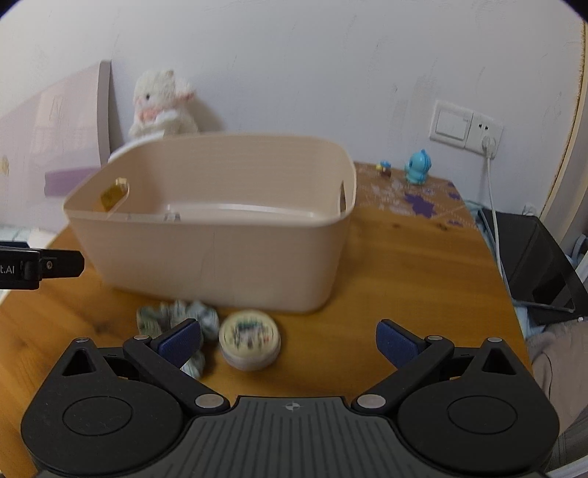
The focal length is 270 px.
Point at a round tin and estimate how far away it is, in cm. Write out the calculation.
Location: (250, 340)
Endpoints: (218, 340), (280, 340)
Size in the image = 280 - 218 = 62 px
True size ≈ 5.5 cm
Depth = focal length · true size / size in the image = 270 · 5.5 / 62 = 24.0 cm
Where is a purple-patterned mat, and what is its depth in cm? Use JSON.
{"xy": [411, 198], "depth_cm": 47.1}
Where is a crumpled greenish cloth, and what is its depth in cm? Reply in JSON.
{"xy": [176, 312], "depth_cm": 24.0}
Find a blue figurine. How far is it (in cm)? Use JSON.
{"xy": [417, 167], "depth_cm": 49.5}
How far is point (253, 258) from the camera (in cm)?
20.8
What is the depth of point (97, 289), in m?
0.29
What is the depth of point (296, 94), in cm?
50.6
